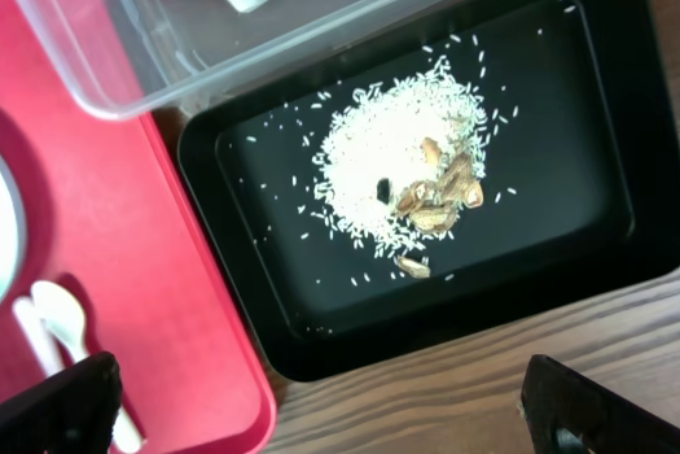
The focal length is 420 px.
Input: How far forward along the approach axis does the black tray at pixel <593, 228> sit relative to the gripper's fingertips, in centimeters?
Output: 18.1 cm
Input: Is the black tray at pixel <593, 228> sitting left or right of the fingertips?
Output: right
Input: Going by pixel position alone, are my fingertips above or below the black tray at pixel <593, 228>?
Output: below
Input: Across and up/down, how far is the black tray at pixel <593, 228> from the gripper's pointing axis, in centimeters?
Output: 18.1 cm to the right and 5.0 cm down
